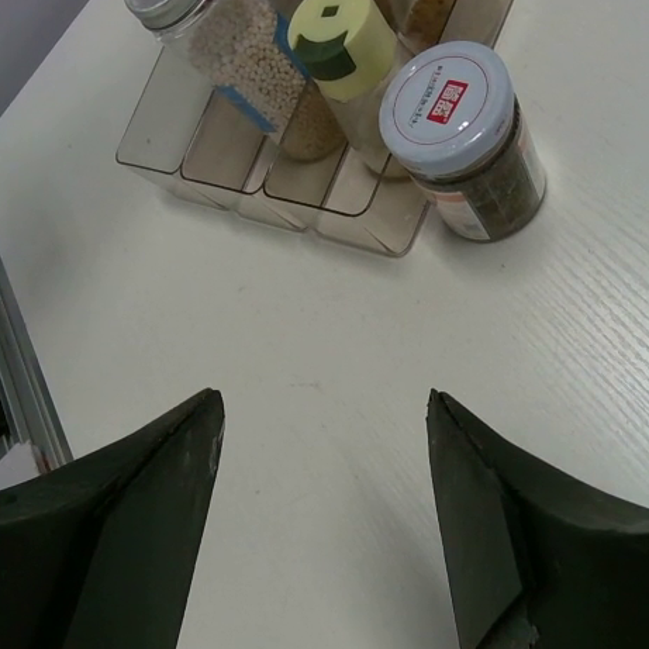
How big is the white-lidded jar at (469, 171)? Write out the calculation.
Physical size ~ 10.4 cm
Endpoints: (426, 53), (494, 239)
Size in the image = sqrt((494 - 426)**2 + (239 - 53)**2) = 198 px
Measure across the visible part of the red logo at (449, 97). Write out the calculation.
Physical size ~ 2.0 cm
Endpoints: (436, 121), (458, 82)
Size in the image = sqrt((458 - 436)**2 + (121 - 82)**2) = 45 px
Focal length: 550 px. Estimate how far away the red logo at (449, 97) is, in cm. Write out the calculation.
Depth = focal length * physical size / size in the image = 550 * 2.0 / 45 = 24.4 cm
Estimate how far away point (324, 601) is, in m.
0.32
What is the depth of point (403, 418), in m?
0.32
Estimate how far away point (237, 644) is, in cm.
33.8
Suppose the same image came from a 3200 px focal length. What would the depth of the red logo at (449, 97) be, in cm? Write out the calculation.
Depth = focal length * physical size / size in the image = 3200 * 2.0 / 45 = 142.2 cm
